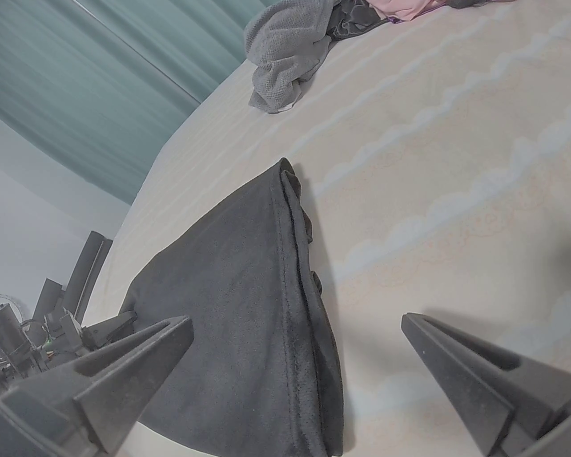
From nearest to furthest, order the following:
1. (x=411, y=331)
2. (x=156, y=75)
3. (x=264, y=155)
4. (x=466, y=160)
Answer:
(x=411, y=331) → (x=466, y=160) → (x=264, y=155) → (x=156, y=75)

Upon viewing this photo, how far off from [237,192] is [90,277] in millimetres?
2472

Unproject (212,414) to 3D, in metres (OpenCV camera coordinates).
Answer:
(-0.049, 0.126, 0.130)

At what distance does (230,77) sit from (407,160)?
1.126m

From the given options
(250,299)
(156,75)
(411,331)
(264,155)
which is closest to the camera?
(411,331)

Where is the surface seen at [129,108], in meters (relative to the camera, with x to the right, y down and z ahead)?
(-1.214, -0.894, 1.429)

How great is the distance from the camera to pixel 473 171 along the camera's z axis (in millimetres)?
105

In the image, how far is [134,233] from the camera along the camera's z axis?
65.2 centimetres

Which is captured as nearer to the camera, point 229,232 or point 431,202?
point 431,202

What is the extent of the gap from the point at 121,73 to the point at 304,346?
1953 millimetres

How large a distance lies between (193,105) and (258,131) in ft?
4.908

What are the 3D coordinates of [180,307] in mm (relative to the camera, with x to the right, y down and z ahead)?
(-104, 79, 214)

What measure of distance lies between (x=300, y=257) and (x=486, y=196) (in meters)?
0.114

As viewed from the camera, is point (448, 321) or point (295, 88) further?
point (295, 88)

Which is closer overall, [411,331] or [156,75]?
[411,331]

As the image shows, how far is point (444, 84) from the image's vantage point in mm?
140

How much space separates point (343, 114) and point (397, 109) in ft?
0.197

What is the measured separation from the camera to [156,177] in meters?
0.875

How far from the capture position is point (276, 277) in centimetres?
15.1

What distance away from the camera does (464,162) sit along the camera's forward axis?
11.1 centimetres

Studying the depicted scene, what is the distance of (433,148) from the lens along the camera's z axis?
0.129 metres

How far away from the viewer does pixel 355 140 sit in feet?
0.602

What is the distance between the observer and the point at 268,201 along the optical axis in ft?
0.613
